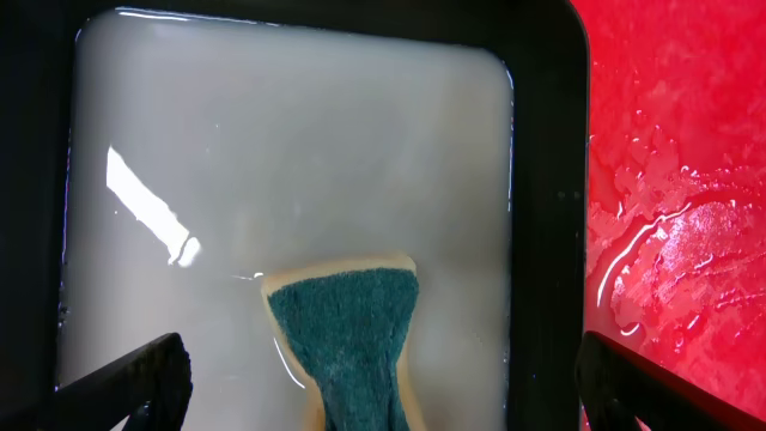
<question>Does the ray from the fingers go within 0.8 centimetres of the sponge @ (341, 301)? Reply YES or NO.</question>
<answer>NO</answer>
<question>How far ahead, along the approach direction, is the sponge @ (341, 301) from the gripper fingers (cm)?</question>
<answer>3.7 centimetres ahead.</answer>
